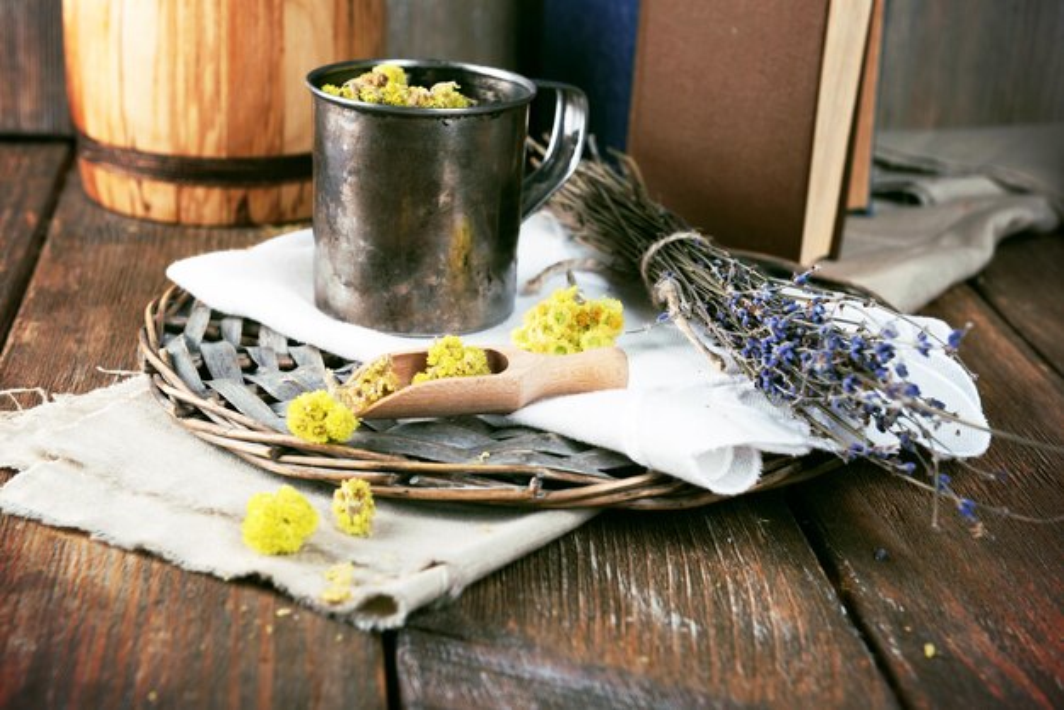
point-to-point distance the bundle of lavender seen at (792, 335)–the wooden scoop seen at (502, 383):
11 centimeters
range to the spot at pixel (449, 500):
71 centimeters
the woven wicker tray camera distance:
72 centimeters
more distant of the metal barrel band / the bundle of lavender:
the metal barrel band
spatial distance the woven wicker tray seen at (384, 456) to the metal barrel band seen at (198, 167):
31 centimeters
